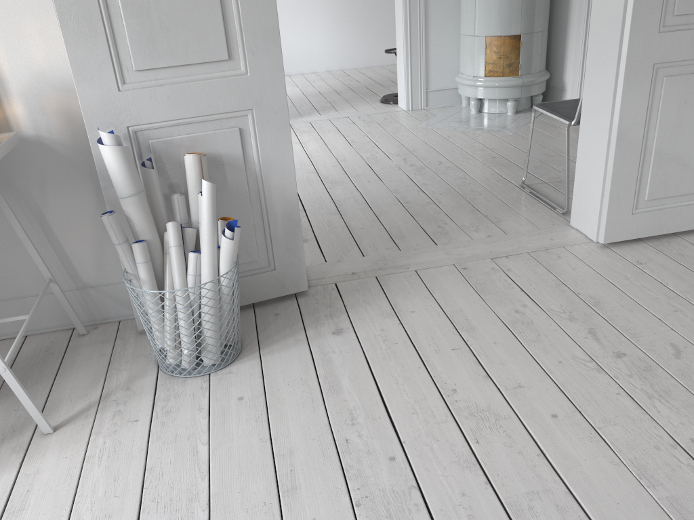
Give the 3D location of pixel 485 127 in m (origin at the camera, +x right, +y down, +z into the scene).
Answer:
(1.08, -1.01, 4.66)

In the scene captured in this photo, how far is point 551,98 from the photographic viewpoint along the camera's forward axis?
522cm

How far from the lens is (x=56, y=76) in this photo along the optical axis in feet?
6.49

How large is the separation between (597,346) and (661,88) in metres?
1.12

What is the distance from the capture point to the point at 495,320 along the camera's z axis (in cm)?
218

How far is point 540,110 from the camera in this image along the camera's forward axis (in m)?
3.15

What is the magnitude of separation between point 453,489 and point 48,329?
167 cm

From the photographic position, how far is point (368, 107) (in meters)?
5.65

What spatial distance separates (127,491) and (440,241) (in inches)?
69.3

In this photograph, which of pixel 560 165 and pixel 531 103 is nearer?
pixel 560 165

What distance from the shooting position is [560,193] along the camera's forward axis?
10.7 ft

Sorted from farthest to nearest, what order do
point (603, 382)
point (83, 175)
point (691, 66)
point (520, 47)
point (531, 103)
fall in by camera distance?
1. point (531, 103)
2. point (520, 47)
3. point (691, 66)
4. point (83, 175)
5. point (603, 382)

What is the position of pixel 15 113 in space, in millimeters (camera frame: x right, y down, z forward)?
(-1103, -481, 1998)

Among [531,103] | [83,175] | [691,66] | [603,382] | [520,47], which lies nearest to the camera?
[603,382]

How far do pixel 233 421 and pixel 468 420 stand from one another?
27.1 inches

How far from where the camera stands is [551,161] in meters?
3.80

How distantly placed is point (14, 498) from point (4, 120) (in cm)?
120

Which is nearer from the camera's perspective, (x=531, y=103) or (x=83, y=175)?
(x=83, y=175)

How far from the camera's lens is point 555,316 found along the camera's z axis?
2.18 meters

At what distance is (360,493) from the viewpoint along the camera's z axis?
4.94ft

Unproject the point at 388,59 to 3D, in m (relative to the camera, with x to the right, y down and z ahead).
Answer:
(0.54, -2.62, 7.92)

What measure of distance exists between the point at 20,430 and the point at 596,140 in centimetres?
242

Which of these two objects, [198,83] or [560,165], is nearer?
[198,83]
